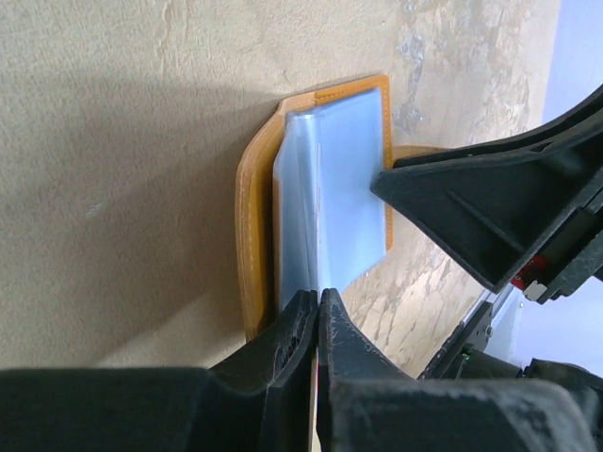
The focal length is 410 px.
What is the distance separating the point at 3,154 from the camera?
4.07 inches

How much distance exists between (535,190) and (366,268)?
0.306ft

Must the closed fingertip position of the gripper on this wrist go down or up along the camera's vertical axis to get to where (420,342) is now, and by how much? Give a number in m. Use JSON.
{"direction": "down", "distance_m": 0.076}

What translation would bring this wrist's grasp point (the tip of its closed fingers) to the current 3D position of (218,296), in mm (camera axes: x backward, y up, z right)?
(-15, -1, -39)

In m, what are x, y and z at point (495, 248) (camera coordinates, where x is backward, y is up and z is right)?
(-0.181, -0.010, 0.091)

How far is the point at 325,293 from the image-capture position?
134 mm

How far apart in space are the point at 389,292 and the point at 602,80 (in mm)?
417

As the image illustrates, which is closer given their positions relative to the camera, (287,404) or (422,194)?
(287,404)

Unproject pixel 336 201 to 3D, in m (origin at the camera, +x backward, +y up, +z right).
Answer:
(-0.188, 0.012, 0.017)

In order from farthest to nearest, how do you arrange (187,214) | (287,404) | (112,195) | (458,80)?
(458,80) → (187,214) → (112,195) → (287,404)

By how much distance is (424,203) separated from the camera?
0.196 meters

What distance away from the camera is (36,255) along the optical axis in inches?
4.47

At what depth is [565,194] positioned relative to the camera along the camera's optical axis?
159mm

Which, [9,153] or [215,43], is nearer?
[9,153]

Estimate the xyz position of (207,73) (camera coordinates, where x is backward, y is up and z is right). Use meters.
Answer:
(-0.137, 0.050, -0.030)

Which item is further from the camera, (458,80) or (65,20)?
(458,80)

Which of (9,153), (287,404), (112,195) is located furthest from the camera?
(112,195)

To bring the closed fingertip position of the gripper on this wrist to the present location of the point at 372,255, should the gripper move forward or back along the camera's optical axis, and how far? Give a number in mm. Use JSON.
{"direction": "forward", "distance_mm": 75}

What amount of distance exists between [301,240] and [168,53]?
0.076m

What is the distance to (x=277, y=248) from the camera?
0.151 m

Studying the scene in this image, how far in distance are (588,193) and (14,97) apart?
0.613 feet

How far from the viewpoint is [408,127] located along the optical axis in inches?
9.55

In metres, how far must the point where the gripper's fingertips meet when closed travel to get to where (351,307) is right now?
0.101

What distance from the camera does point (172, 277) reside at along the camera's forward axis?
0.146 meters

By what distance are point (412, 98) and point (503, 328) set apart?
1.530 ft

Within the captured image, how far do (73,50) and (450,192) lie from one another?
15.4cm

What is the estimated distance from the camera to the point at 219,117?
144 millimetres
